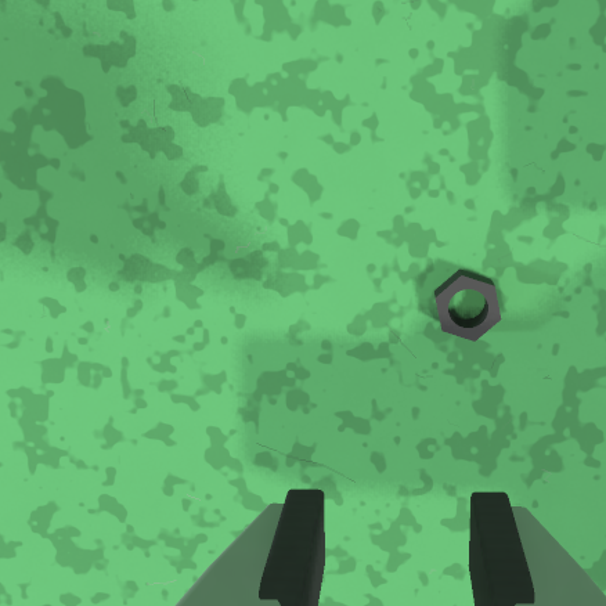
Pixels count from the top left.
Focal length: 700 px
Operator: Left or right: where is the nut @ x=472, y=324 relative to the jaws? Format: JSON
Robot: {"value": "right"}
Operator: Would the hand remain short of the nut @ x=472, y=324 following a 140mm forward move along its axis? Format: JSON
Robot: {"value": false}
